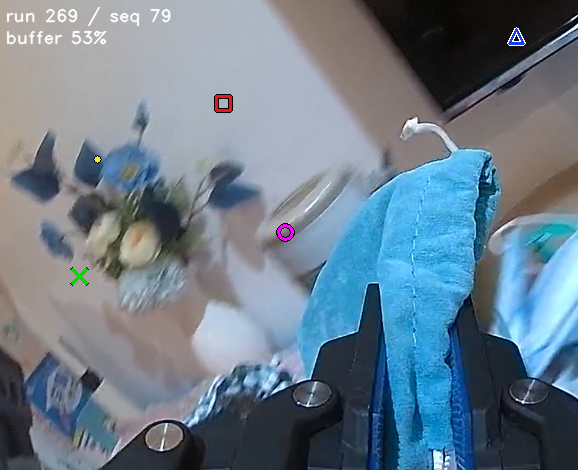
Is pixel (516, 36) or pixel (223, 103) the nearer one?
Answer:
That's pixel (516, 36).
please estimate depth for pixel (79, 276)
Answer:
It's 28.8 inches away.
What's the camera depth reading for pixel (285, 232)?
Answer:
Roughly 10.4 inches from the viewpoint.
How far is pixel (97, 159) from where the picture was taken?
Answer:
Estimated at 22.4 inches.
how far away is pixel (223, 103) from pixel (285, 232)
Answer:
12.1 inches
